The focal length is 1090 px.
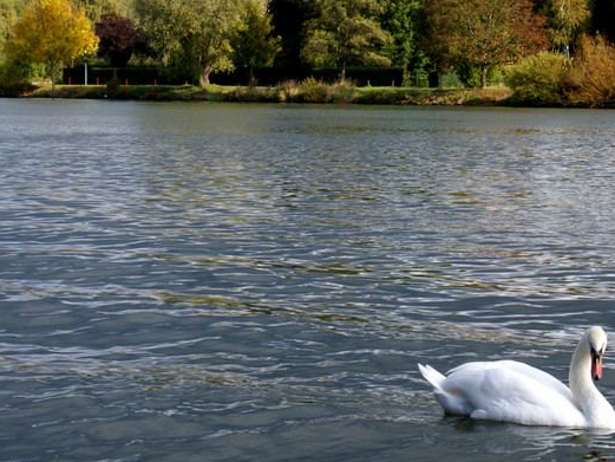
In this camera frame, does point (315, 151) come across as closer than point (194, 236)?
No

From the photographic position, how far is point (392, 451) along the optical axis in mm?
7744

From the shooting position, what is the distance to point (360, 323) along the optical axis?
37.7 ft

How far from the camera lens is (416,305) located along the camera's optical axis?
1242 cm

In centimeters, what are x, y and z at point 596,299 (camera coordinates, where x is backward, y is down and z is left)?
(-1286, 79, -332)

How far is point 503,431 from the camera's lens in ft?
27.3

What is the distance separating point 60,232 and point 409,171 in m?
12.7

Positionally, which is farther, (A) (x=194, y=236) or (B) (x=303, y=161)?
(B) (x=303, y=161)

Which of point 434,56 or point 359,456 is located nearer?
point 359,456

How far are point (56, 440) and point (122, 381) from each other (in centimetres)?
153

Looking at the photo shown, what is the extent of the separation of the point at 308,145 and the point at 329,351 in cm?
2692

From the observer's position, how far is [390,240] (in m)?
17.2

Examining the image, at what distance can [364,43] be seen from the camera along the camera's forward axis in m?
78.2

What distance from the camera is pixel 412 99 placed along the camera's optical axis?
246 feet

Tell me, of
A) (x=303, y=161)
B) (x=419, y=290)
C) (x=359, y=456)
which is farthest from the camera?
(x=303, y=161)

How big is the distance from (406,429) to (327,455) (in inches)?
34.8

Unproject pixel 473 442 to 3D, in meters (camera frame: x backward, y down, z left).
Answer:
(-8.05, 1.53, -1.20)

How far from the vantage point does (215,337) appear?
426 inches

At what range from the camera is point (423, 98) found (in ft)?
245

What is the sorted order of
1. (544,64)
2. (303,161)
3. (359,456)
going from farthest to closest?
(544,64)
(303,161)
(359,456)

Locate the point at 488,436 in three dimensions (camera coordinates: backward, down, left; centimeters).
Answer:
(-821, 152, -133)

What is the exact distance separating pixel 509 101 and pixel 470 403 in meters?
65.9

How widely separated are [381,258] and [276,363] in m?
5.76
